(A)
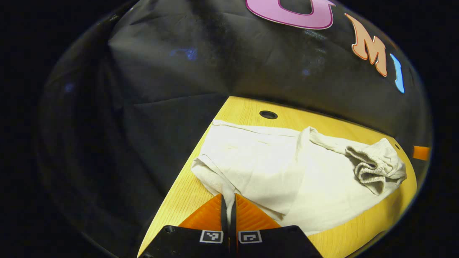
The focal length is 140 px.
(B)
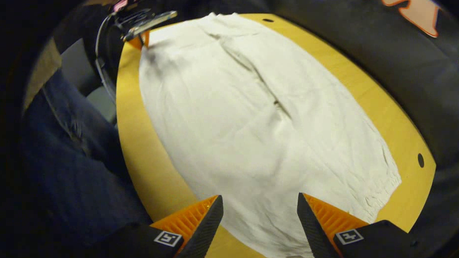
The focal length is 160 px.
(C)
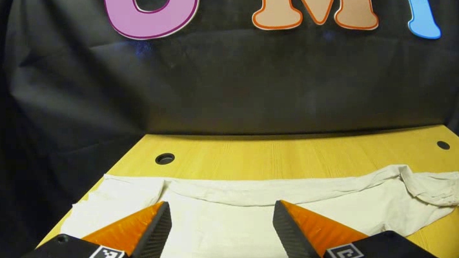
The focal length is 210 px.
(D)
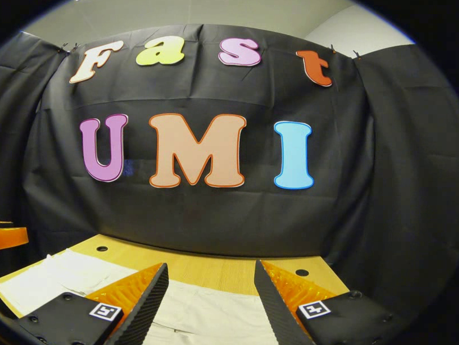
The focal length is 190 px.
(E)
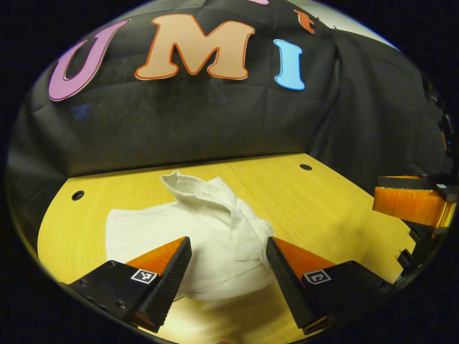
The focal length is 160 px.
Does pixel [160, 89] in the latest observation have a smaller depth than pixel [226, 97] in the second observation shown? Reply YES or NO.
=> NO
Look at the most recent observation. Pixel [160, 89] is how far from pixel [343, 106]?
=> Roughly 75.4 centimetres
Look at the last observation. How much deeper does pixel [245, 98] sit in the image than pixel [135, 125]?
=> Roughly 6.4 centimetres
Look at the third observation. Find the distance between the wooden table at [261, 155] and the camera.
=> Roughly 48.9 centimetres
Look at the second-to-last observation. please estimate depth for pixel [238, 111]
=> Roughly 68.3 centimetres
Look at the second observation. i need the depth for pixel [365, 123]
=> Roughly 26.5 centimetres
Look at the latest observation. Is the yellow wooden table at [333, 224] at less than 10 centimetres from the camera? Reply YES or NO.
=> NO
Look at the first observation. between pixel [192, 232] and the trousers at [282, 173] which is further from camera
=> The trousers at [282, 173]
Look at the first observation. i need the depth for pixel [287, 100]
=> Roughly 42.3 centimetres
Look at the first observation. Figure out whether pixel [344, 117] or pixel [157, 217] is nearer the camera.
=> Pixel [157, 217]
